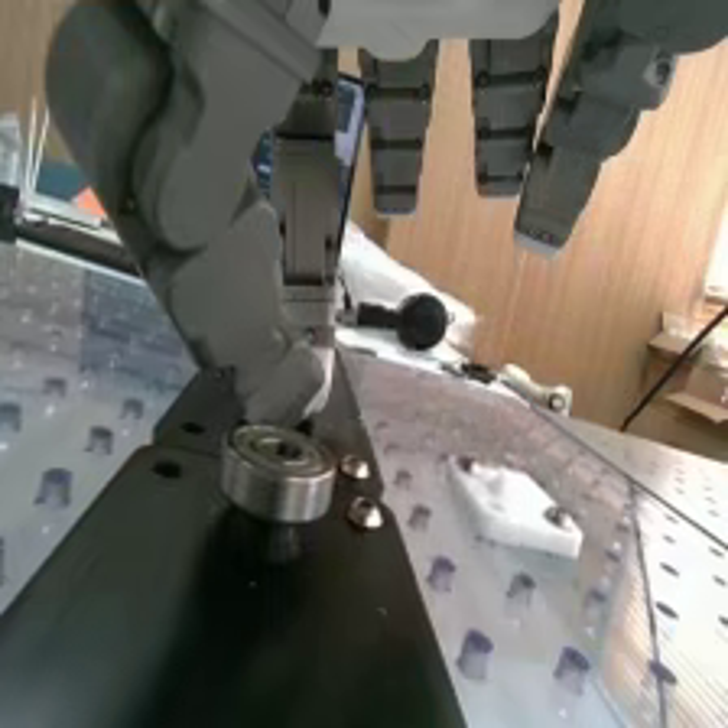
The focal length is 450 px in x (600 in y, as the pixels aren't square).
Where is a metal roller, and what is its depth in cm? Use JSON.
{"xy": [281, 472], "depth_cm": 8.5}
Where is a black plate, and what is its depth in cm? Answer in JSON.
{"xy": [326, 635], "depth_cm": 7.6}
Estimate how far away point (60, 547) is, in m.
0.074
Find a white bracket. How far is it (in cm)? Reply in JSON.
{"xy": [515, 508], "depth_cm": 15.5}
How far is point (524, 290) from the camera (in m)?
2.799
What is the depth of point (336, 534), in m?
0.106
